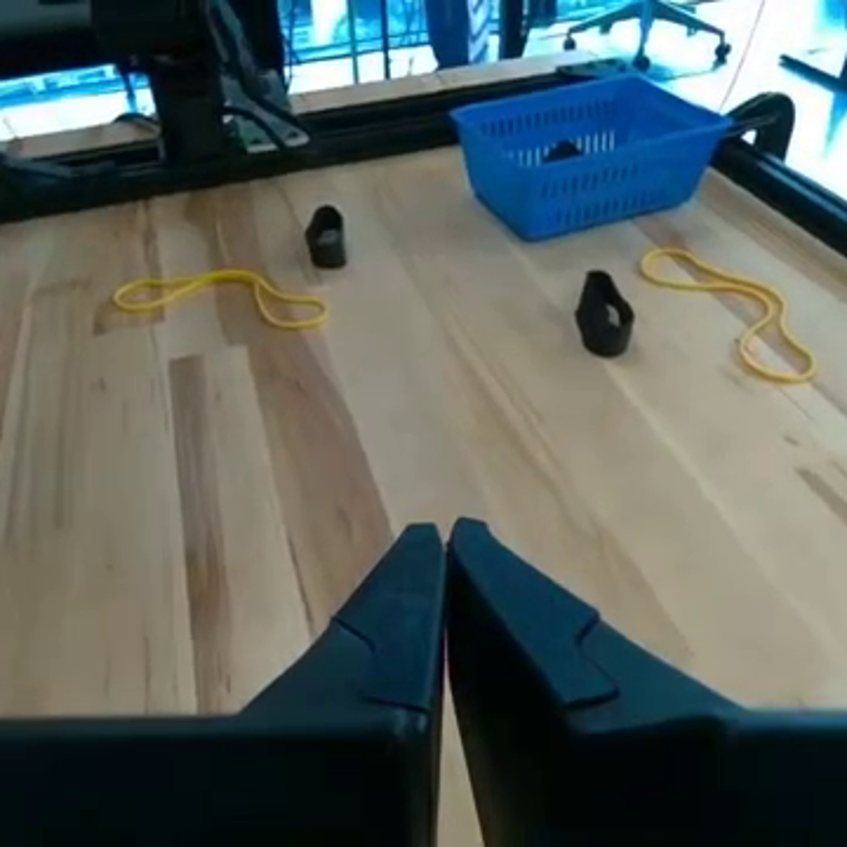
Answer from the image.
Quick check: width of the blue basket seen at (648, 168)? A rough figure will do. 17 cm
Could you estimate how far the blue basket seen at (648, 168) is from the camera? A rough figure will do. 48 cm
